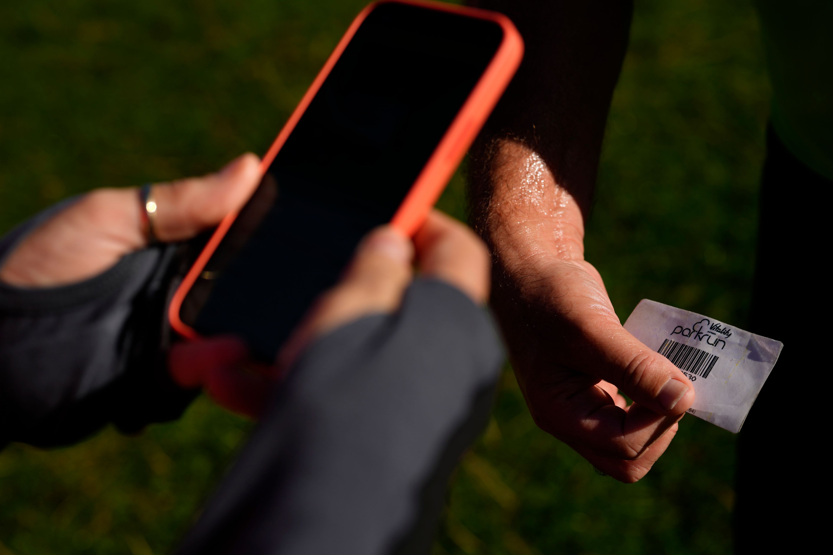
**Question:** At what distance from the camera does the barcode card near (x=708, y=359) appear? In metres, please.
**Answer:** 0.408 m.

